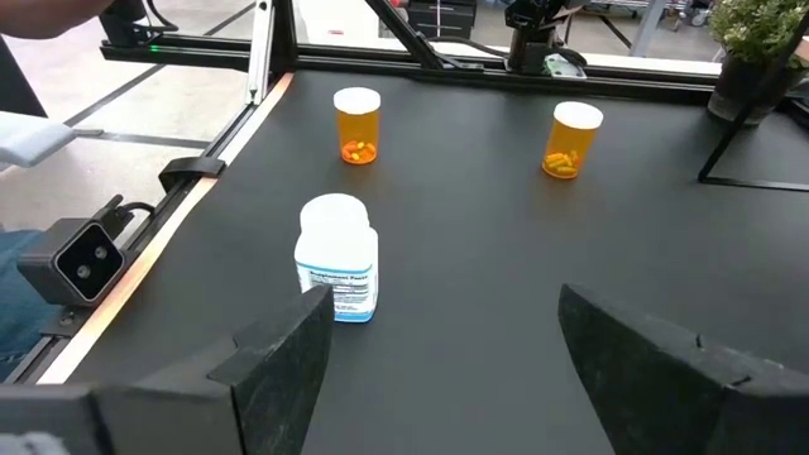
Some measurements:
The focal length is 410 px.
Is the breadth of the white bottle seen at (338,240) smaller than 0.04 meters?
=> no
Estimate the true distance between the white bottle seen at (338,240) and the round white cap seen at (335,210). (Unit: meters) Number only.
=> 0.018
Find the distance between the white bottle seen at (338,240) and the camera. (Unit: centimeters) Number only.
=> 24.3
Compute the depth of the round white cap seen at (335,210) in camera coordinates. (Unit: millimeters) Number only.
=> 246
